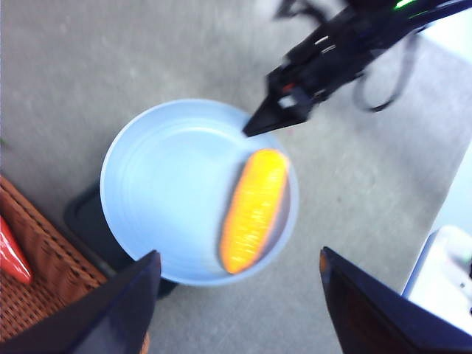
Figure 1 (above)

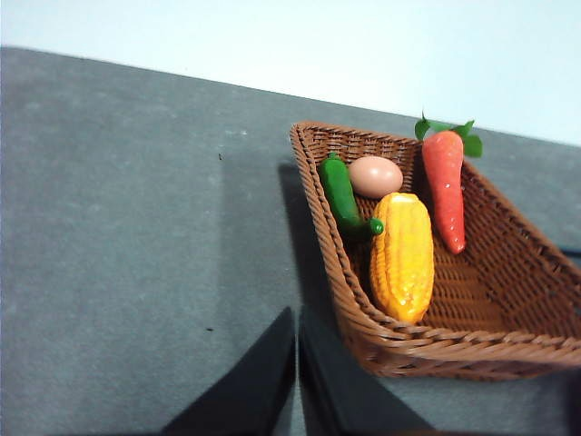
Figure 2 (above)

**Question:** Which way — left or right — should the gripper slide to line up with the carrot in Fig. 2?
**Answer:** Right.

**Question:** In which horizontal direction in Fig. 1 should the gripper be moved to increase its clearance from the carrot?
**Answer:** Right.

